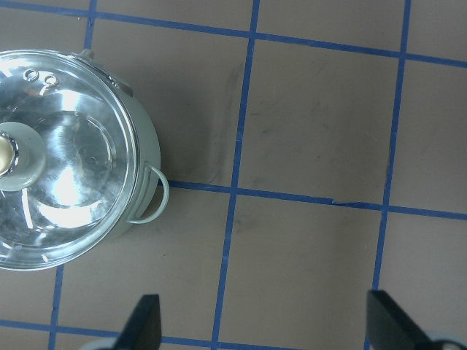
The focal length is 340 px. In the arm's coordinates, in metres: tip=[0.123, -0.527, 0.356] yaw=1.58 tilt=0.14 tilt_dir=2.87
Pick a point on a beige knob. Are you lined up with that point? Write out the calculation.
Beige knob: at (7, 152)
Where the gripper would land: (235, 222)
Gap right in the picture ≈ -0.214 m
Gap up in the picture ≈ 0.087 m
Picture right, in the arm's axes = (cos(yaw), sin(yaw)) = (cos(1.58), sin(1.58)) = (-0.009, 1.000)
Picture up, in the arm's axes = (-sin(yaw), cos(yaw)) = (-1.000, -0.009)
Move = gap right × picture right + gap up × picture up = -0.214 × (-0.009, 1.000) + 0.087 × (-1.000, -0.009) = (-0.085, -0.215) m
New position = tip + move = (0.123, -0.527) + (-0.085, -0.215) = (0.038, -0.742) m
Distance to move = √((-0.085)² + (-0.215)²) = 0.231 m
Lined up (within 0.02 m)? 0.231 ≥ 0.02, so no
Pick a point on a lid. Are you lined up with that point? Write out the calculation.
Lid: at (68, 149)
Where the gripper would land: (235, 222)
Gap right in the picture ≈ -0.220 m
Gap up in the picture ≈ 0.105 m
Picture right, in the arm's axes = (cos(yaw), sin(yaw)) = (cos(1.58), sin(1.58)) = (-0.009, 1.000)
Picture up, in the arm's axes = (-sin(yaw), cos(yaw)) = (-1.000, -0.009)
Move = gap right × picture right + gap up × picture up = -0.220 × (-0.009, 1.000) + 0.105 × (-1.000, -0.009) = (-0.103, -0.221) m
New position = tip + move = (0.123, -0.527) + (-0.103, -0.221) = (0.020, -0.748) m
Distance to move = √((-0.103)² + (-0.221)²) = 0.244 m
Lined up (within 0.02 m)? 0.244 ≥ 0.02, so no
